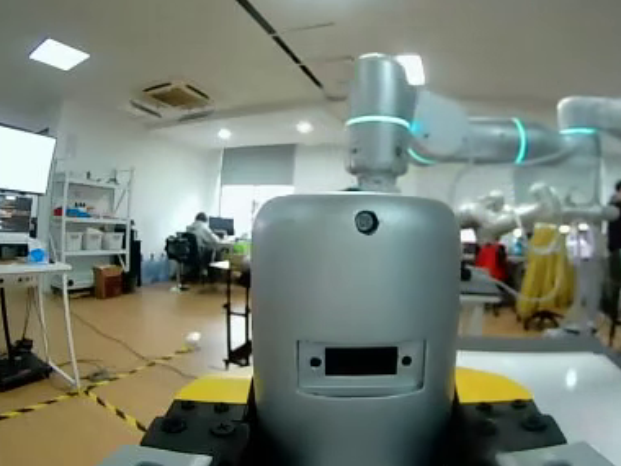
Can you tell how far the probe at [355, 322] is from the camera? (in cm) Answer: 6.9 cm
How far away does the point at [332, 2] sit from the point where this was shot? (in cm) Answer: 211.0 cm
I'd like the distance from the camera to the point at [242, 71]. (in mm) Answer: 3317 mm
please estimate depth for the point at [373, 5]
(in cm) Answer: 210.6 cm
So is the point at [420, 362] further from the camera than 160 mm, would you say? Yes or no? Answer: No
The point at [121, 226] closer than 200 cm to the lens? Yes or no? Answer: No
